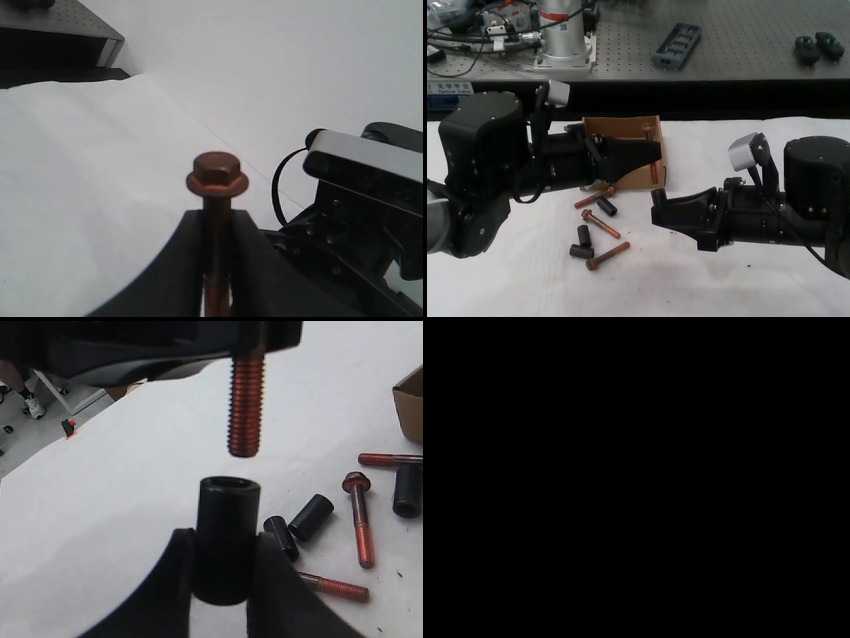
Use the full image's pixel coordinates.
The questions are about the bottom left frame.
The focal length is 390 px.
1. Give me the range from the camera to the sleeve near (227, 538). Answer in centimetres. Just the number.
11
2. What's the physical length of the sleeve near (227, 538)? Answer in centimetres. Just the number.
4
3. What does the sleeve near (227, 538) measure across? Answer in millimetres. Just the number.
17
